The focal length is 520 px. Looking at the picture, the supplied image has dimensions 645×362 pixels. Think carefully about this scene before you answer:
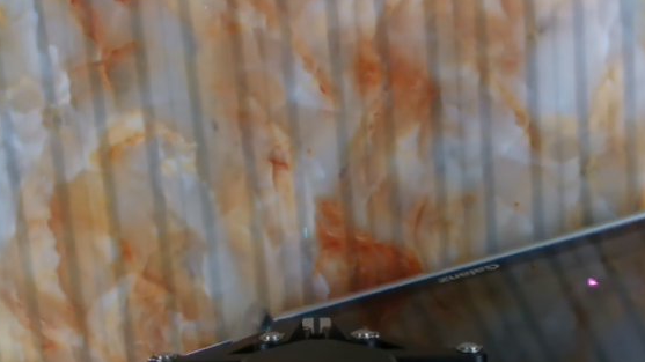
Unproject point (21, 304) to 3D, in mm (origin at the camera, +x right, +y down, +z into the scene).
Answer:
(-260, 107, 449)

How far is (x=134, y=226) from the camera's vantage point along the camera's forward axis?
44.3 cm

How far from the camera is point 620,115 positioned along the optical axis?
434 mm

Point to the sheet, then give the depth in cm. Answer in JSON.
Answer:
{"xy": [236, 152], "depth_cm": 43.8}

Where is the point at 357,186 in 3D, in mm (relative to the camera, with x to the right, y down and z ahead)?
(29, 5, 440)

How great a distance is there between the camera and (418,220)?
442 millimetres

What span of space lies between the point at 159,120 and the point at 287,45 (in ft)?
0.404

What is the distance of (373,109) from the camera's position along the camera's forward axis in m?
0.434

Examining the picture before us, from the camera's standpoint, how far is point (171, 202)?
0.441 m

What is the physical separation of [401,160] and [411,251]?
7.8cm

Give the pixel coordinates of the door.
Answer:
(525,303)

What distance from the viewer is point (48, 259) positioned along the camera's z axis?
0.446 m

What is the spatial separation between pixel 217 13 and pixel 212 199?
15.2cm

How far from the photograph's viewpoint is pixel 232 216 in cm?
44.2

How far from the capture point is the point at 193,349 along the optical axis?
1.482 ft

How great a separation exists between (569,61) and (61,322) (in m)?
0.479
